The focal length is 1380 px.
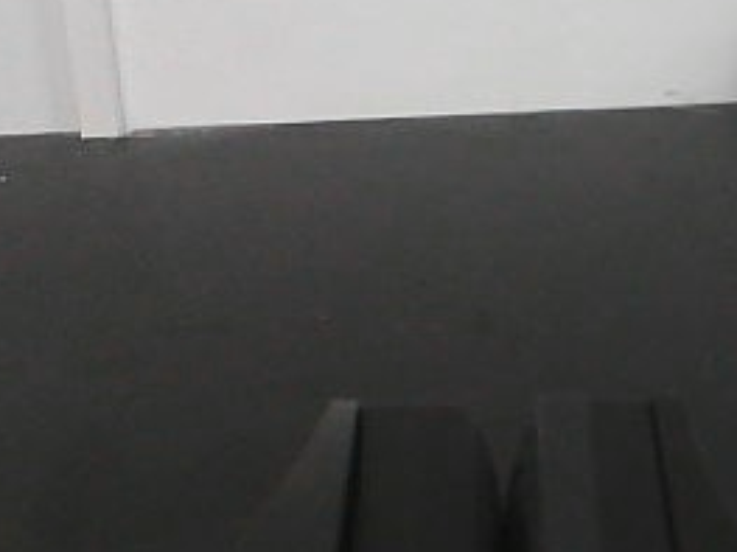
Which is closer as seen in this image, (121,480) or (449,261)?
(121,480)

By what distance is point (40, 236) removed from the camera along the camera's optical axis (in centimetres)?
71.8

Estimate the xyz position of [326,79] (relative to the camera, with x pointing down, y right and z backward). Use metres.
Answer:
(-0.121, -0.026, -0.852)

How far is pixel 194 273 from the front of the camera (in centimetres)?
66.0

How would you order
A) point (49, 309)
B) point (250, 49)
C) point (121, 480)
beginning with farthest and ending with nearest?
point (250, 49) → point (49, 309) → point (121, 480)

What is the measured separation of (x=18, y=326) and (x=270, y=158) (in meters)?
0.227

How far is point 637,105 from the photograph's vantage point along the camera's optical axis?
84.5 cm

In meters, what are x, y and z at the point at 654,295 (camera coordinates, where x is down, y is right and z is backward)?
(0.009, 0.124, -0.596)

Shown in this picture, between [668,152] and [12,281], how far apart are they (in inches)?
13.87

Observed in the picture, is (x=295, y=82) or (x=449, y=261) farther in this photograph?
(x=295, y=82)

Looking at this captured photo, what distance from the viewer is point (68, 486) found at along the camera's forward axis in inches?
19.54

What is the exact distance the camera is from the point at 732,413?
499 millimetres

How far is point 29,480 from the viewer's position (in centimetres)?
50.3

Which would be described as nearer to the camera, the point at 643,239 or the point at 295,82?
the point at 643,239

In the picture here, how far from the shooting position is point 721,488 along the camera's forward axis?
0.457m

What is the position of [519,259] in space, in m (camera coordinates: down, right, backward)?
(-0.008, 0.071, -0.644)

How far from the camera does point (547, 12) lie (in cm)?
82.4

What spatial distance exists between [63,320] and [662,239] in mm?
276

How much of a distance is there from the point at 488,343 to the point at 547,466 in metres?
0.466

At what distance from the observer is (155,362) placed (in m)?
0.576

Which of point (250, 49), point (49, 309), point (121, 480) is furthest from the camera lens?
point (250, 49)

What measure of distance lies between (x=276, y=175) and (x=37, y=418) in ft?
0.875

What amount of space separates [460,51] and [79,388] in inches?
14.56
